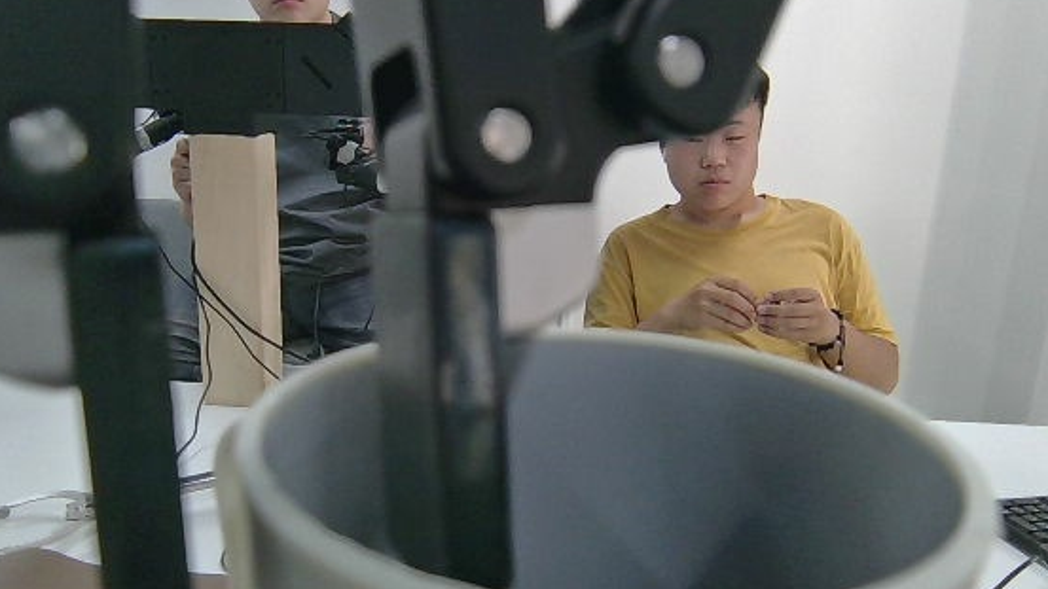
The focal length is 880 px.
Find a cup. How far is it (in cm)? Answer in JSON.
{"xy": [751, 542], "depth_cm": 14.0}
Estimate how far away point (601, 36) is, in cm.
12.6
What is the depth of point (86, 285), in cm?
10.1
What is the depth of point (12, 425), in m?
1.213
